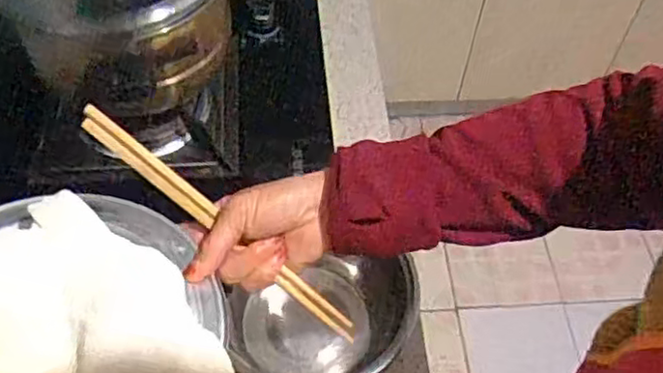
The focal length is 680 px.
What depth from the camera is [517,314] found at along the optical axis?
5.420ft

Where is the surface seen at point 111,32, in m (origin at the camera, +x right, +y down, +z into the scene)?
(-0.202, -0.141, 0.622)

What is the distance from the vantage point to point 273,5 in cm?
93.8

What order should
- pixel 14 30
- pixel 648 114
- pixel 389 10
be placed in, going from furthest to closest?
pixel 389 10, pixel 14 30, pixel 648 114

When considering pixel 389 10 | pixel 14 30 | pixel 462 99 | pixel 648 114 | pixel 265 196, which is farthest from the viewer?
pixel 462 99

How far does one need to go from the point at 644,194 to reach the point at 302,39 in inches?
26.41

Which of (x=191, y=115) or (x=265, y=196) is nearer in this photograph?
(x=265, y=196)

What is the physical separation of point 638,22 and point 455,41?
478mm

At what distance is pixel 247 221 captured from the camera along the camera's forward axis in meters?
0.447

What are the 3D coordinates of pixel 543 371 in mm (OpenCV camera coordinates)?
(513, 447, 1639)

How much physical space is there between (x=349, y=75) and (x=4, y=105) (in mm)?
405

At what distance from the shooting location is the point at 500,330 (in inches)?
65.25

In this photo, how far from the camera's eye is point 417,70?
1.740 meters

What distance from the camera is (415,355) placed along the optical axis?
64.0 cm

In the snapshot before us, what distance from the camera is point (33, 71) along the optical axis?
698 millimetres

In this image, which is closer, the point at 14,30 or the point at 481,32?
the point at 14,30

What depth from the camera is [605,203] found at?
437 mm

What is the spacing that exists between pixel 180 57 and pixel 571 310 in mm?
1274

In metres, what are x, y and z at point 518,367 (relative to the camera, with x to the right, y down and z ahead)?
(0.454, 0.440, 1.648)

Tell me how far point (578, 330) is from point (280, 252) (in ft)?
4.454

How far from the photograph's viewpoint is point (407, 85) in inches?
69.62

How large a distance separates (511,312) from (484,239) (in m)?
1.269

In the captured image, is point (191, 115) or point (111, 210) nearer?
point (111, 210)
